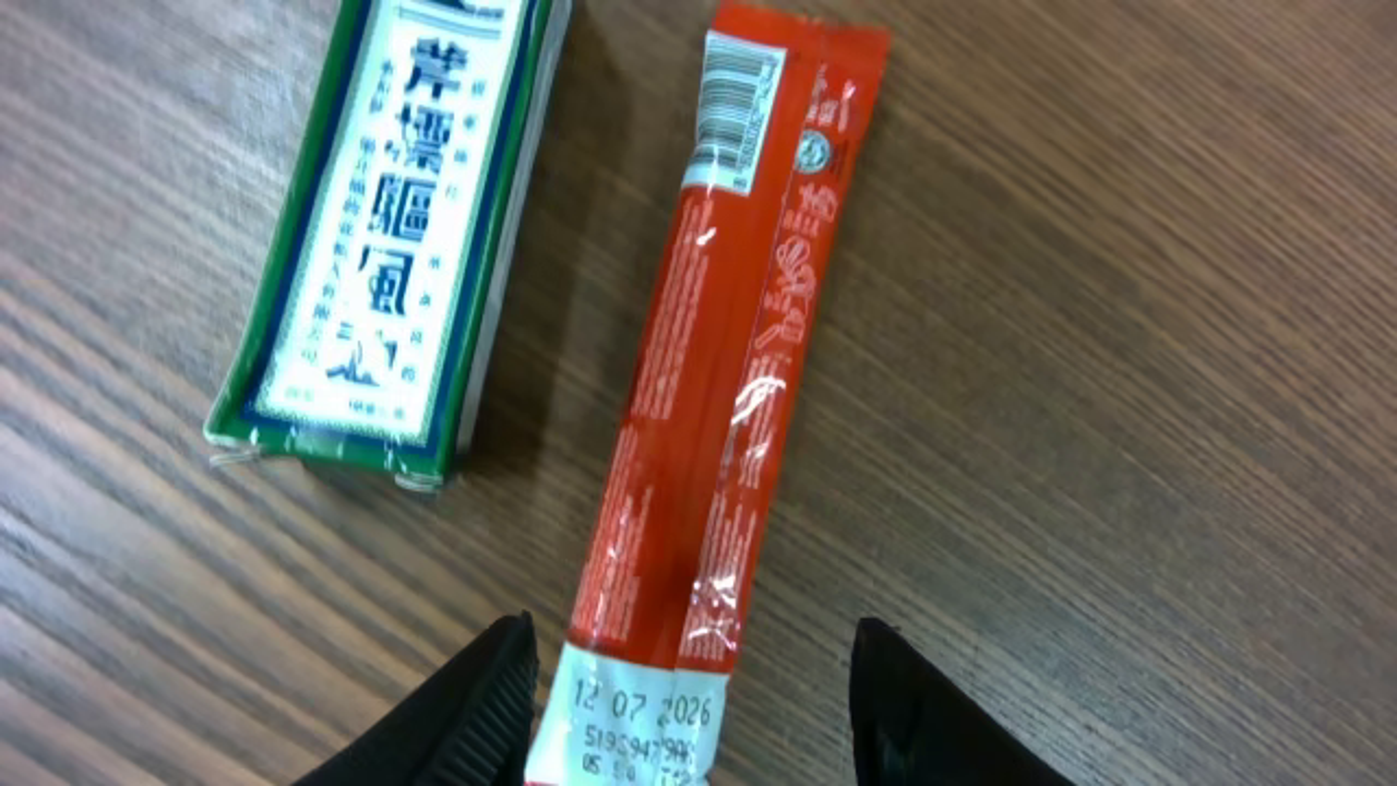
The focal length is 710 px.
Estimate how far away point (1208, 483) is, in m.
0.147
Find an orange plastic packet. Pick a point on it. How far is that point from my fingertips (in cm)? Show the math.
Where the fingertips would meet: pixel (690, 651), depth ≈ 9.5 cm
Orange plastic packet: pixel (793, 68), depth ≈ 13.2 cm
Forward = object depth - fingertip depth = 13.2 - 9.5 = 3.7 cm
Right of the fingertips ≈ 1.9 cm
Down from the fingertips ≈ -9.5 cm
Straight-line distance = √(forward² + right² + down²) = √(3.7² + 1.9² + (-9.5)²) = 10.4 cm
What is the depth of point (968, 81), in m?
0.147
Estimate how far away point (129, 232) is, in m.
0.122
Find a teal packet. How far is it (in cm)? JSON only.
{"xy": [356, 374], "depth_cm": 9.9}
